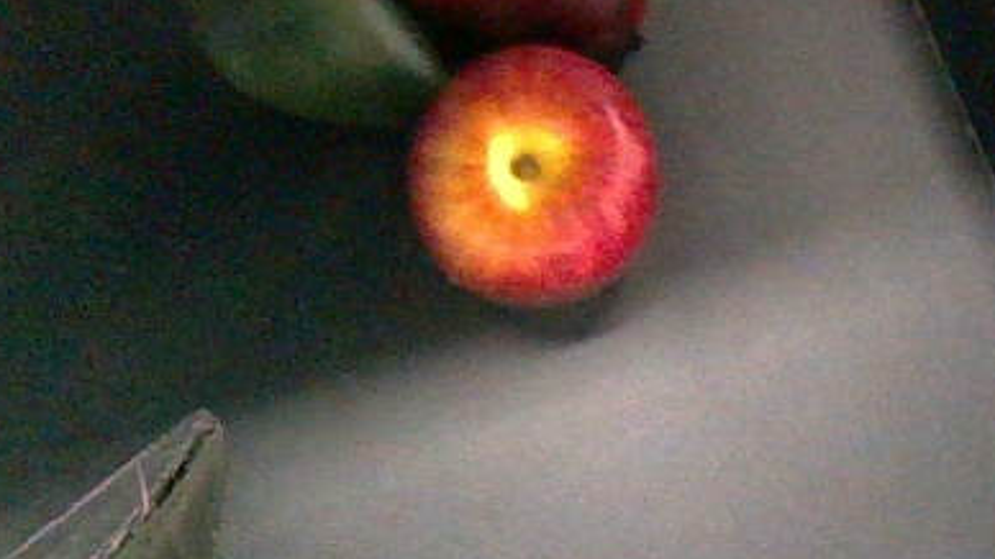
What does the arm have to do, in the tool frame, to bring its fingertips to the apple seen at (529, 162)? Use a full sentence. Go 0.7 inches to the left, 2.4 inches down and 7.3 inches forward.
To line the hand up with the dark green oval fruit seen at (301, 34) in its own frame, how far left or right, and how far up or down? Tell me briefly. Go 3.6 inches to the left and 1.5 inches down.
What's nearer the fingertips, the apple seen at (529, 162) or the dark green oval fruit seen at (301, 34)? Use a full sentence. Of the apple seen at (529, 162) and the dark green oval fruit seen at (301, 34), the one the claw is nearest to is the apple.
